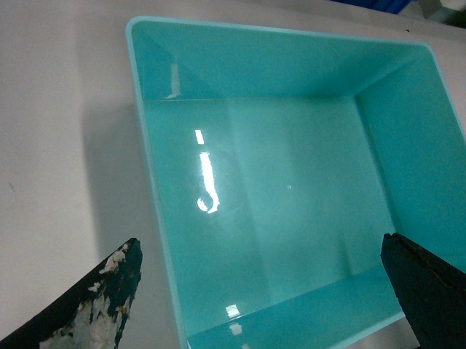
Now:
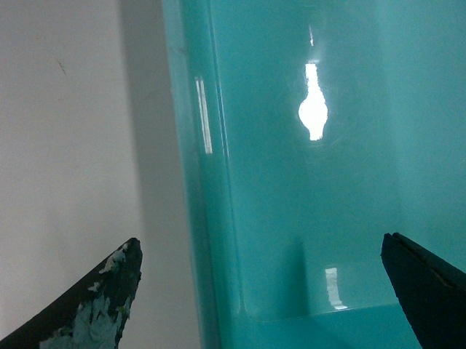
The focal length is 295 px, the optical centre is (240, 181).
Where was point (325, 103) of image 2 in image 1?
[211, 197]
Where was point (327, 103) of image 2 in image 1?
[213, 197]
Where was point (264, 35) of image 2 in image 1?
[175, 161]
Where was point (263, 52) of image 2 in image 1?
[175, 170]
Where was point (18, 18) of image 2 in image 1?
out of view
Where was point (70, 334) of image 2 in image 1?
on the gripper
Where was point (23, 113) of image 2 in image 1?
out of view
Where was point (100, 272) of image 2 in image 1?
on the gripper
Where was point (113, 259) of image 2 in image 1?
on the gripper
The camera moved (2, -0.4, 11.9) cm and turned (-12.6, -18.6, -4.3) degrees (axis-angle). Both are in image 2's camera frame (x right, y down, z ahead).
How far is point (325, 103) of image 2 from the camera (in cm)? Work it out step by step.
Same point in image 1: (211, 197)
Lens distortion: small
With the camera's turn undone = (211, 197) rotated by (12.6, 18.6, 4.3) degrees = (310, 132)
Disparity in y = 132 − 103 = 29 px
Pixels from centre = 132 − 181 = -49 px
Depth = (focal length × move down − pixels from centre × move ahead) ÷ disparity = (295 × (-0.4) − (-49) × 11.9) ÷ 29 = (-118 − (-583.1)) ÷ 29 = 465.1 ÷ 29 = 16.0 cm
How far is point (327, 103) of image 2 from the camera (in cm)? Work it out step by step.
Same point in image 1: (213, 197)
Lens distortion: small
With the camera's turn undone = (213, 197) rotated by (12.6, 18.6, 4.3) degrees = (312, 132)
Disparity in y = 132 − 103 = 29 px
Pixels from centre = 132 − 181 = -49 px
Depth = (focal length × move down − pixels from centre × move ahead) ÷ disparity = (295 × (-0.4) − (-49) × 11.9) ÷ 29 = (-118 − (-583.1)) ÷ 29 = 465.1 ÷ 29 = 16.0 cm
